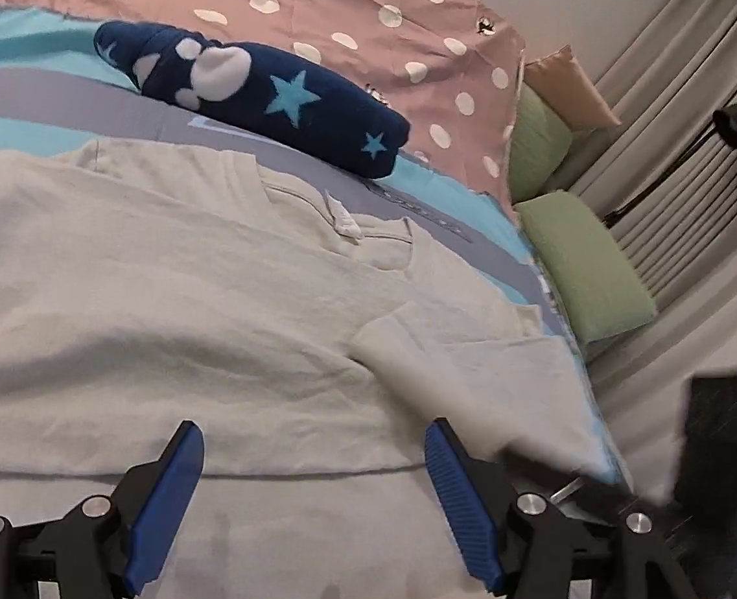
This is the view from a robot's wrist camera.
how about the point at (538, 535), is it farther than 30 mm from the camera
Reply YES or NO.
YES

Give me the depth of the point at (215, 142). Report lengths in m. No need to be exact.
0.28 m

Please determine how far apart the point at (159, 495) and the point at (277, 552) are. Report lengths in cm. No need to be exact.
7 cm

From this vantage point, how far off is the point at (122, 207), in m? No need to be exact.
0.18 m

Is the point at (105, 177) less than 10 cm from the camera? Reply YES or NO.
NO

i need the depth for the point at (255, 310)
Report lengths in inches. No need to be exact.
8 in

